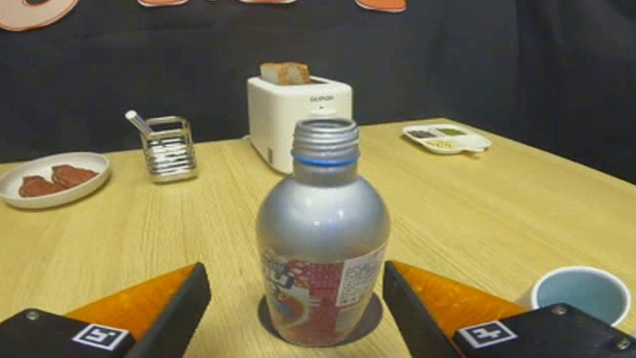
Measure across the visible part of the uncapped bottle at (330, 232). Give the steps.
Physical size ≈ 6.1 cm
Edge pixels: (256, 232), (389, 232)
Size in pixels = 389 - 256 = 133 px
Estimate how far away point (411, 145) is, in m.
0.608
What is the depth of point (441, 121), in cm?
78.1
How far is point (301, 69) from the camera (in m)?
0.510
